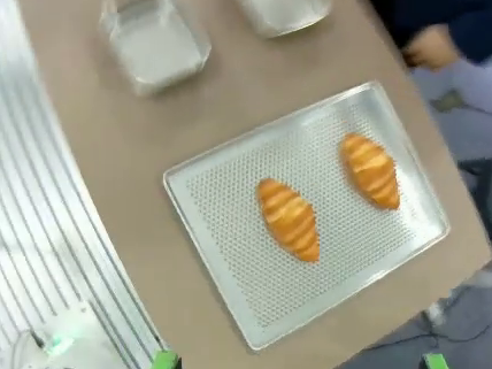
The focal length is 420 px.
1. Planning a pinch grasp on the bread at 286,213: how wide is it?
2.8 inches
2. What's the real length of the bread at 286,213, longest dimension?
4.8 inches
3. Compute the depth of the bread at 286,213 in camera coordinates.
23.8 inches
